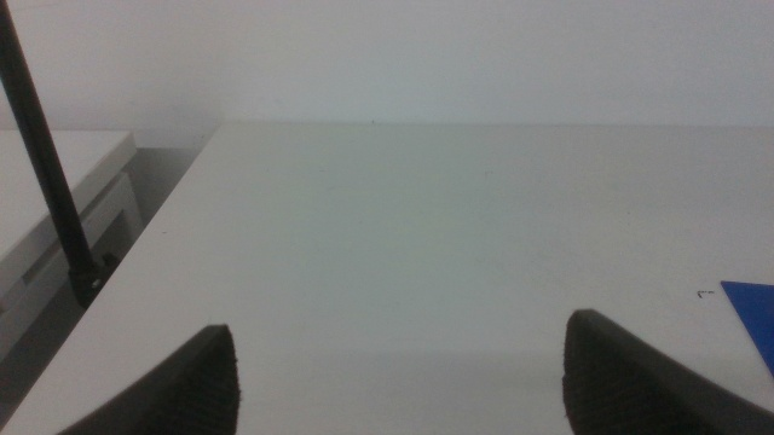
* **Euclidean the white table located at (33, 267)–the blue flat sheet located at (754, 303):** 54 cm
